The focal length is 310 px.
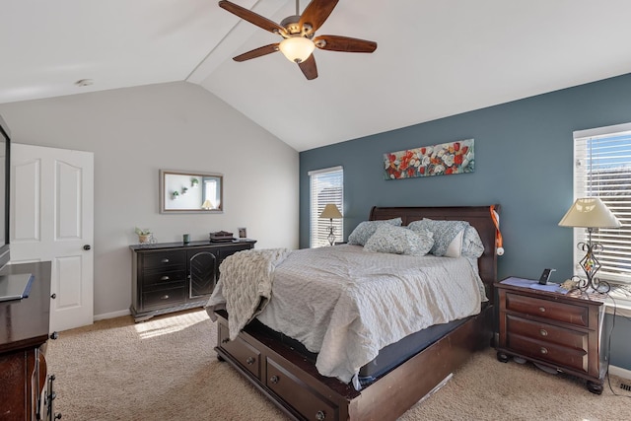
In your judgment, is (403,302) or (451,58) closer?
(403,302)

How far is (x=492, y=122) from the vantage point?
10.7 feet

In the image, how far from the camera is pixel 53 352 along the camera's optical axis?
293 centimetres

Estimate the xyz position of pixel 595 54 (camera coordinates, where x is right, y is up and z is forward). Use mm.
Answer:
(2192, 1221, 2416)

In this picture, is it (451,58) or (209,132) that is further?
(209,132)

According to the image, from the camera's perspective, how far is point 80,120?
3662 mm

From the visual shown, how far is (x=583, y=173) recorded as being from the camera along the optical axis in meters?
2.73

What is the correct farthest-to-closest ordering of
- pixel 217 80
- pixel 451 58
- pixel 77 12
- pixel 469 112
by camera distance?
pixel 217 80
pixel 469 112
pixel 451 58
pixel 77 12

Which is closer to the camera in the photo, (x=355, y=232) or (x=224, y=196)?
(x=355, y=232)

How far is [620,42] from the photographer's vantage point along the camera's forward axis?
7.45ft

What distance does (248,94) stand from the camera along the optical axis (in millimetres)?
4414

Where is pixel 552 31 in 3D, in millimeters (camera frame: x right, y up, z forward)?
(1780, 1347, 2312)

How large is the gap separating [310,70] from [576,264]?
289 centimetres

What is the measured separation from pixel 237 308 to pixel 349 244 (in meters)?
1.92

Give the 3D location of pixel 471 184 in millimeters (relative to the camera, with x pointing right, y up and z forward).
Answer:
(1747, 287, 3445)

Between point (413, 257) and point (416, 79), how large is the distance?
185 centimetres

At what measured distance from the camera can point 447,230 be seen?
314cm

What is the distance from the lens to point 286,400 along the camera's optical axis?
2014mm

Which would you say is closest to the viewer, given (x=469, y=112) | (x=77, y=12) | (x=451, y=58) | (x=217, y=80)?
(x=77, y=12)

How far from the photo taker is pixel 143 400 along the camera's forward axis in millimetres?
2229

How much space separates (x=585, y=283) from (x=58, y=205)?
518cm

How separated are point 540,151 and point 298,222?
3.84m

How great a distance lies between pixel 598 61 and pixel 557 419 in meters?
2.69
